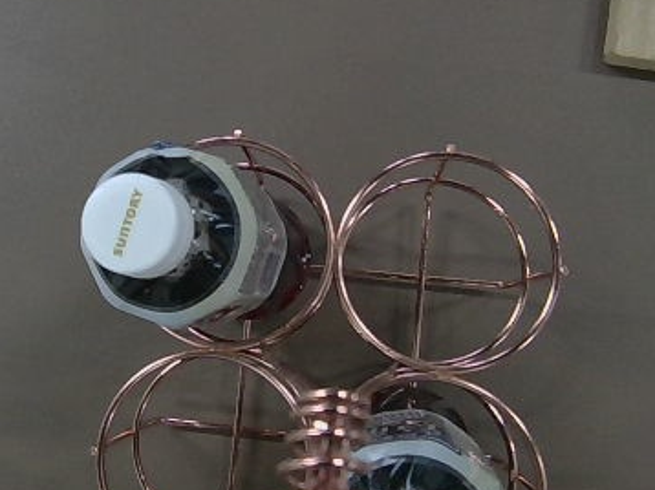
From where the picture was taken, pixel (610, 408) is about 45.3 cm away.
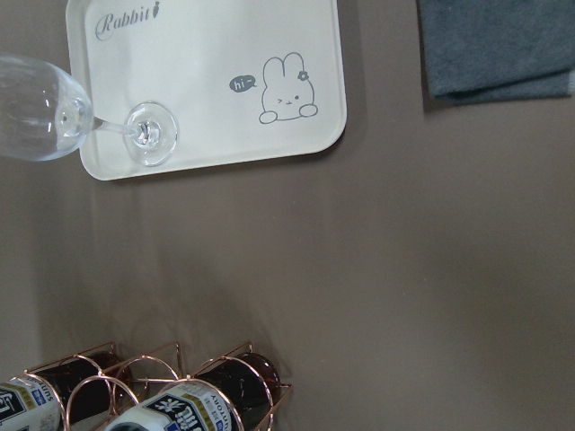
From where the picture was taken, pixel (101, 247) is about 48.3 cm away.
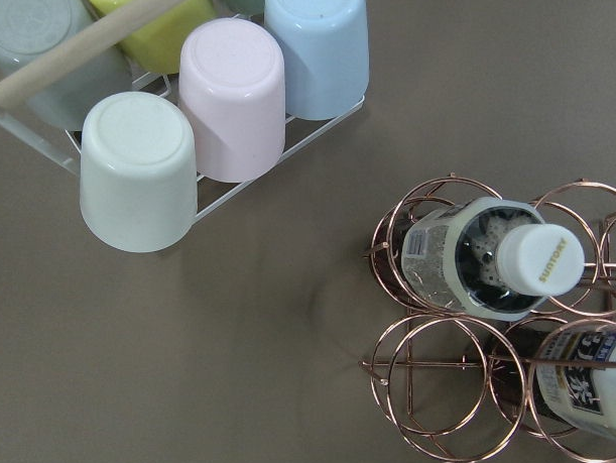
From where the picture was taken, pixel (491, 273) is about 22.4 cm away.
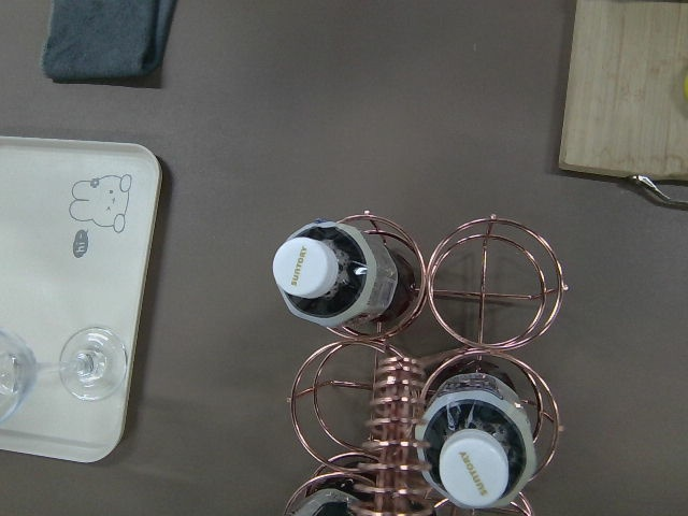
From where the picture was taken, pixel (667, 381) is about 42.1 cm away.
